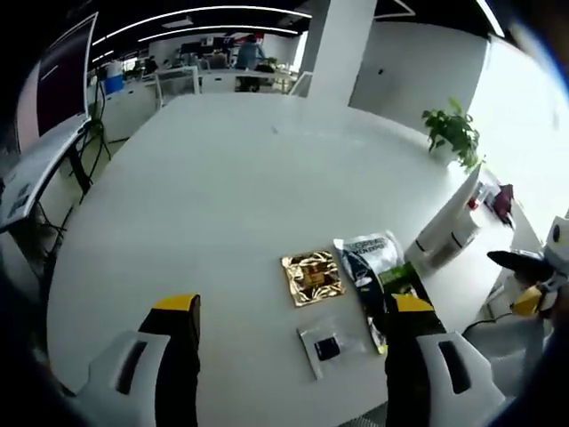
viewer distance to the gold foil packet at <313, 276>	20.9 cm
the white table at <204, 196> distance from viewpoint	27.0 cm
depth of the sachet at <381, 276>	21.6 cm
